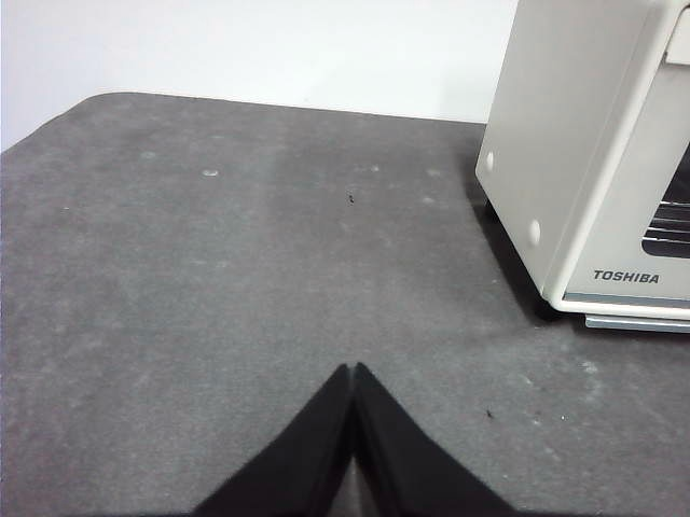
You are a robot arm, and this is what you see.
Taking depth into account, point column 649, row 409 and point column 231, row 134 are 50.3cm apart.
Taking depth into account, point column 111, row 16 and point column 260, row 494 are 73.0cm apart.
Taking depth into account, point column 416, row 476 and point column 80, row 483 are 20.4cm apart.
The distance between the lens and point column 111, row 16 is 63.7cm.
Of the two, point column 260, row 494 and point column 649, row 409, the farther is point column 649, row 409.
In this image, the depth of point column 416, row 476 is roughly 7.2cm.
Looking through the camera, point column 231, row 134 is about 59.2cm away.
